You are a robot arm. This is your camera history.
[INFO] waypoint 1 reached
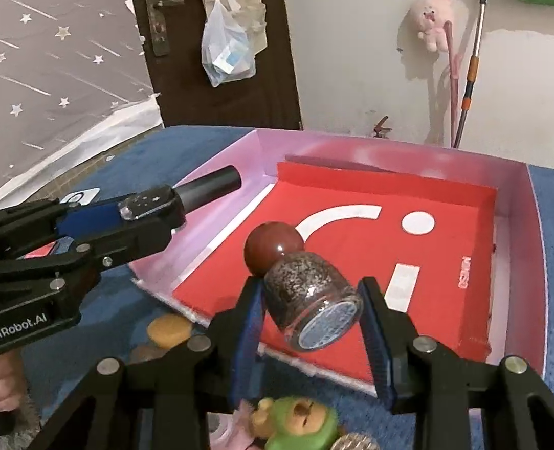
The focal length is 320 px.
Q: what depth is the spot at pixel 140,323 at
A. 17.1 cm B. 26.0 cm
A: B
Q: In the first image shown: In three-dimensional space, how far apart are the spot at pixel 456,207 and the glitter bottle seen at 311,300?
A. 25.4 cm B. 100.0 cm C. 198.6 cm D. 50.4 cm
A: A
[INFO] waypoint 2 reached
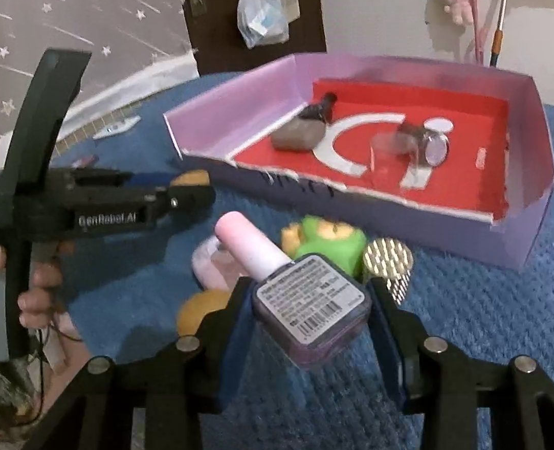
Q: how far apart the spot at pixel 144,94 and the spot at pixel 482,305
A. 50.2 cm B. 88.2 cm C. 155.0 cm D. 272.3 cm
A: B
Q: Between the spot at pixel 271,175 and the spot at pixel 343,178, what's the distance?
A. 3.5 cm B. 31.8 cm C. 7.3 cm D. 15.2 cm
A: C
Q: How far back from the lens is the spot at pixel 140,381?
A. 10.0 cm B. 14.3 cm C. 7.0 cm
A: C
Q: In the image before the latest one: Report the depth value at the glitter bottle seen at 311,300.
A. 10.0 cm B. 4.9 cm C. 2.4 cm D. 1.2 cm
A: A
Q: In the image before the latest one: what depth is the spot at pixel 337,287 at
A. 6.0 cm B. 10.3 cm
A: B
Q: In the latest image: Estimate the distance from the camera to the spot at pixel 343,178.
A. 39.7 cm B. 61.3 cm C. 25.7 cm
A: C
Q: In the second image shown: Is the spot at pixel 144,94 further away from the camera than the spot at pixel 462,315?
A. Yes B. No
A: A
